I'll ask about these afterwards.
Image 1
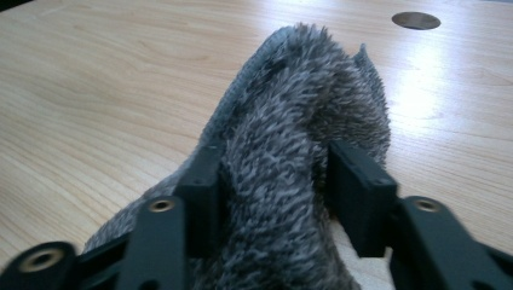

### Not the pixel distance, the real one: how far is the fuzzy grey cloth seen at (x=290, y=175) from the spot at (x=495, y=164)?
156mm

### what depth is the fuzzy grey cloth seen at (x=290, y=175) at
78mm

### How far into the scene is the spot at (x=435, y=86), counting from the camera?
213mm

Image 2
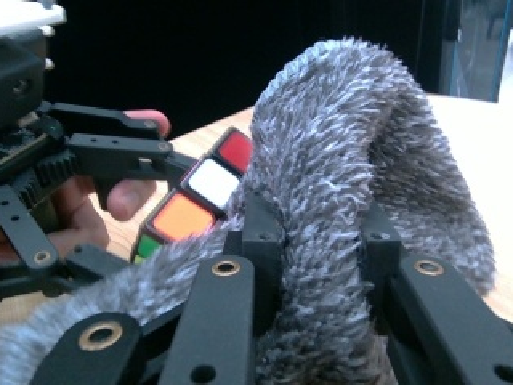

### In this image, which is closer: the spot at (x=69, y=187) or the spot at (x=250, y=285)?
The spot at (x=250, y=285)

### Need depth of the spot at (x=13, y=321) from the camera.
271mm

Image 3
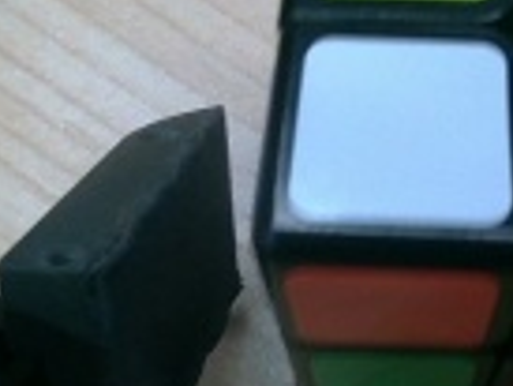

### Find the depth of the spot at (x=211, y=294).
90mm

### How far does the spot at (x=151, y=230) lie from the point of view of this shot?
73mm

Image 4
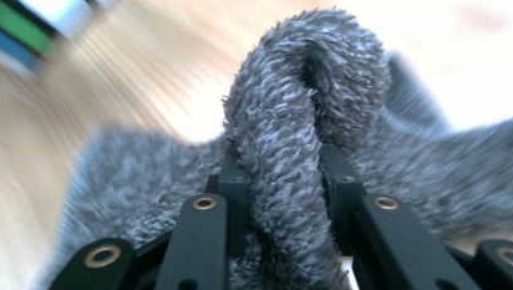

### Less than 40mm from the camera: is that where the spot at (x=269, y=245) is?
No

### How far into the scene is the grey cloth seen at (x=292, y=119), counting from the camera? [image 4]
79mm

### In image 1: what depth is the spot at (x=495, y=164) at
158mm

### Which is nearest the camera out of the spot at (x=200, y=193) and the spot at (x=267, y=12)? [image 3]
The spot at (x=200, y=193)

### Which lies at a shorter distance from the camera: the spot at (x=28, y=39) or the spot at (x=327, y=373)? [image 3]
The spot at (x=327, y=373)

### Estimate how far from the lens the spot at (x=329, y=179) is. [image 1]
92mm

